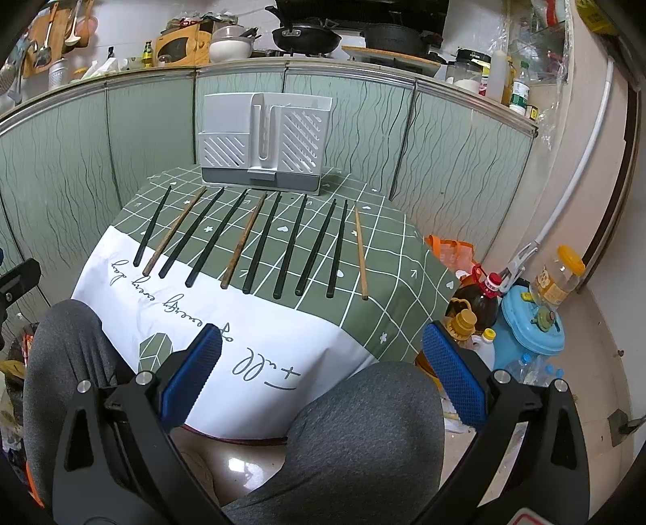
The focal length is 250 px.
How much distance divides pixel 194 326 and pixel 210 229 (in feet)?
0.561

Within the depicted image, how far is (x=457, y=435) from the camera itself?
50.1 cm

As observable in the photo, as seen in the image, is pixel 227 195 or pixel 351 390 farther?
pixel 227 195

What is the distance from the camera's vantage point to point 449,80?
630mm

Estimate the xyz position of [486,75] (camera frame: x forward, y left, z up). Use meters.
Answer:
(0.539, -0.580, 0.638)

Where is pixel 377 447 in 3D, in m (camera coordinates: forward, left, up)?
(0.152, -0.045, -0.151)

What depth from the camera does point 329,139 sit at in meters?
0.794

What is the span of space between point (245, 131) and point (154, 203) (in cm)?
21.2

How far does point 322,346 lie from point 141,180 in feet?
3.177

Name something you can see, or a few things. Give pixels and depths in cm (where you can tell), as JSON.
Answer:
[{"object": "jar", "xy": [559, 275]}, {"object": "grey slotted utensil holder", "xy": [265, 141], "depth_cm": 39.9}, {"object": "blue container", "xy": [529, 331]}]

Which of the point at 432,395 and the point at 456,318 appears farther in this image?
the point at 456,318

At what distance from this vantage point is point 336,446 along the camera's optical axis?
16.2 centimetres

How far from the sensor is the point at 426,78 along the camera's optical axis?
1.869 ft

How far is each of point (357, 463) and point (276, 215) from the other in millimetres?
340

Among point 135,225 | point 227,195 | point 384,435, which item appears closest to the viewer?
point 384,435

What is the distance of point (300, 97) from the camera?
1.329 feet

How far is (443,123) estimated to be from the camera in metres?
0.625

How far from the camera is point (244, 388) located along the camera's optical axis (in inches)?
7.18
